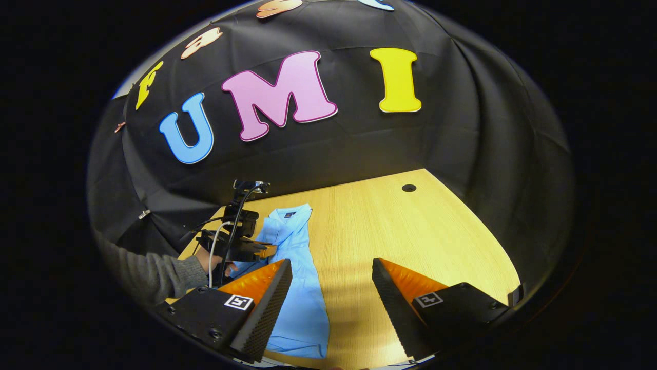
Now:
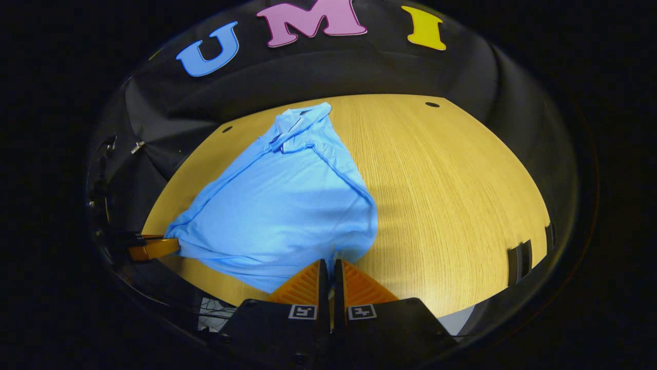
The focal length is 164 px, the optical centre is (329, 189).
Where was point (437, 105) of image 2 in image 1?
[414, 186]
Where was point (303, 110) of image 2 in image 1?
[287, 212]
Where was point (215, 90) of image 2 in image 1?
[209, 177]
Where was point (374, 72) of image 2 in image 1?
[350, 160]
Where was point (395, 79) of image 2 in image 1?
[373, 162]
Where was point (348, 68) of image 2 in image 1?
[324, 160]
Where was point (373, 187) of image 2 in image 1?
[329, 307]
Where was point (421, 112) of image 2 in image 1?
[396, 205]
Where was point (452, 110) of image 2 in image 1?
[432, 187]
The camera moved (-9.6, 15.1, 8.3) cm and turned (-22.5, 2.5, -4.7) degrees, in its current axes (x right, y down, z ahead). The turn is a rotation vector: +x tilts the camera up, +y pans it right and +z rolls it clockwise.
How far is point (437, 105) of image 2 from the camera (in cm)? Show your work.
Match in image 1: (414, 186)
Lens distortion: too large to triangulate
Estimated depth ≈ 44.2 cm
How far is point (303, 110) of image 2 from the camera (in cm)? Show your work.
Match in image 1: (287, 212)
Lens distortion: too large to triangulate
Estimated depth ≈ 49.0 cm
